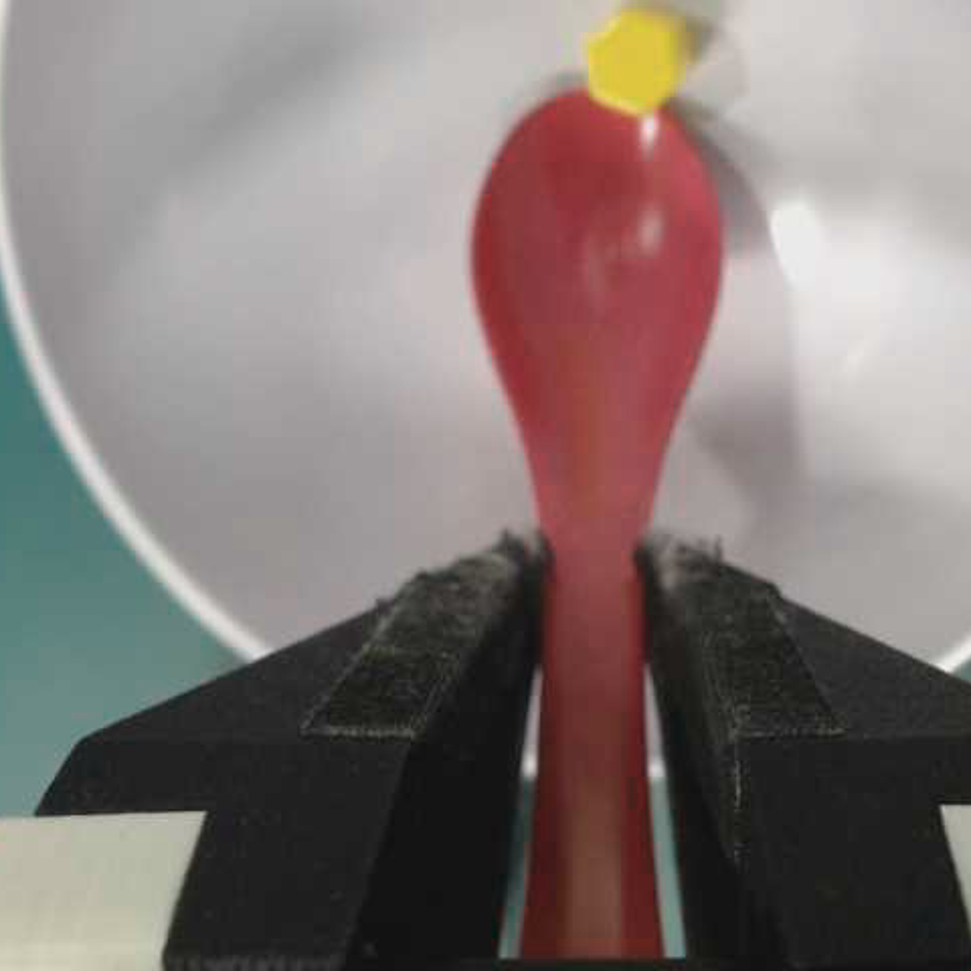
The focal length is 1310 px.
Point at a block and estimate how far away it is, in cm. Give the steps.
Pixel: (636, 61)
Endpoints: (587, 61), (688, 61)
Size in pixels = 688 − 587 = 101 px
Real size ≈ 1.5 cm
Distance from the camera = focal length × real size ÷ size in pixels = 1310 × 1.5 ÷ 101 = 19.5 cm
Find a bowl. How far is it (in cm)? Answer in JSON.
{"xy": [239, 344], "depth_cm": 19.9}
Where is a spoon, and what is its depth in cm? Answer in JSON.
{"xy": [597, 243], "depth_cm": 17.4}
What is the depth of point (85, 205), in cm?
18.0
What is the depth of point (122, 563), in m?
0.281
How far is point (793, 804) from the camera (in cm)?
8.1
